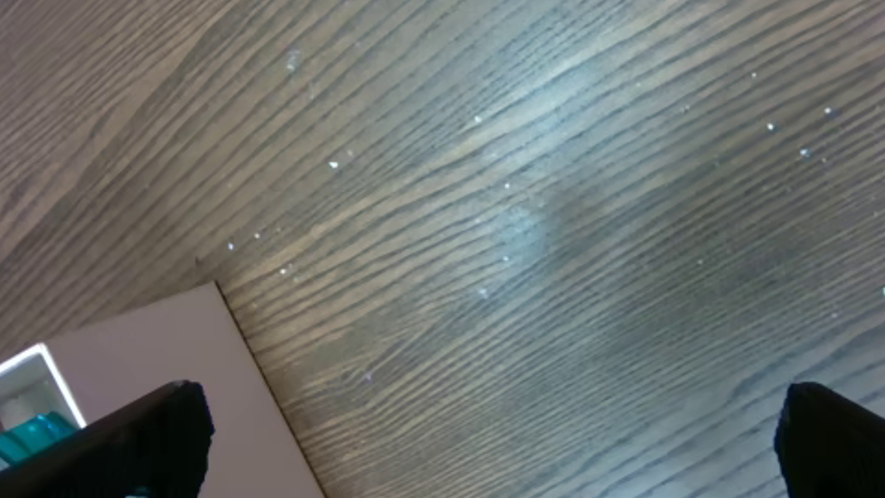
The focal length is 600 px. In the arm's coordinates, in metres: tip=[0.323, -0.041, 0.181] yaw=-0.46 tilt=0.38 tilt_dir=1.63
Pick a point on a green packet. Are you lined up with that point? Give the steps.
Green packet: at (21, 441)
Spot straight below the gripper: (568, 231)
Offset right in the picture ≈ -0.298 m
Offset up in the picture ≈ -0.124 m
Picture right, in the arm's axes = (cos(yaw), sin(yaw)) = (cos(-0.46), sin(-0.46)) = (0.896, -0.444)
Picture up, in the arm's axes = (-sin(yaw), cos(yaw)) = (0.444, 0.896)
Move = offset right * picture right + offset up * picture up = -0.298 * (0.896, -0.444) + (-0.124) * (0.444, 0.896) = (-0.322, 0.021) m
Target = tip + move = (0.323, -0.041) + (-0.322, 0.021) = (0.001, -0.020) m
Length of the move = sqrt((-0.322)^2 + 0.021^2) = 0.323 m
Lined up (within 0.02 m)? 0.323 >= 0.02, so no
